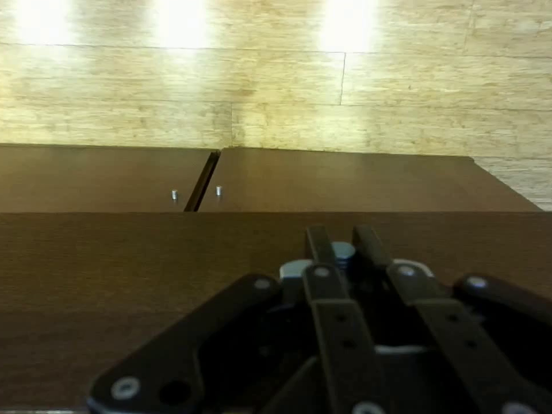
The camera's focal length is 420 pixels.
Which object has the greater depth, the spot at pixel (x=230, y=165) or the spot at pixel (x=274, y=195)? The spot at pixel (x=230, y=165).
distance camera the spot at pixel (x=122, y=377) 8.5 centimetres.
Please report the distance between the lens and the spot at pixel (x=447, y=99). 120.1 centimetres.
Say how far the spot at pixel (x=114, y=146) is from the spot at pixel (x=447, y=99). 97.0 centimetres.
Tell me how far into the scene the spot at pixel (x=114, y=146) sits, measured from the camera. 124.0 centimetres.
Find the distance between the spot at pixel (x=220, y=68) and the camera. 115.4 centimetres.
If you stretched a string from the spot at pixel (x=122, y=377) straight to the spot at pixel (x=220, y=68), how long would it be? 115.2 centimetres.
